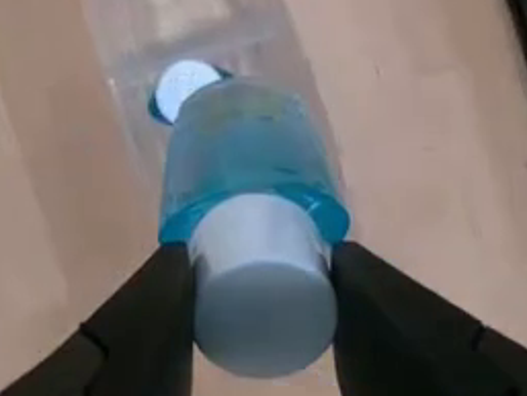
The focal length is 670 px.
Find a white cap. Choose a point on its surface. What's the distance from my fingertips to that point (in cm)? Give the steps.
Where the fingertips would meet: at (268, 273), depth ≈ 10.9 cm
White cap: at (263, 317), depth ≈ 9.6 cm
Forward = object depth - fingertip depth = 9.6 - 10.9 = -1.3 cm
Right of the fingertips ≈ -0.2 cm
Down from the fingertips ≈ 0.4 cm
Straight-line distance = √(forward² + right² + down²) = √((-1.3)² + (-0.2)² + 0.4²) = 1.4 cm
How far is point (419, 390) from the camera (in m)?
0.071
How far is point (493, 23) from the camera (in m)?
0.311
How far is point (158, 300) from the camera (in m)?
0.081
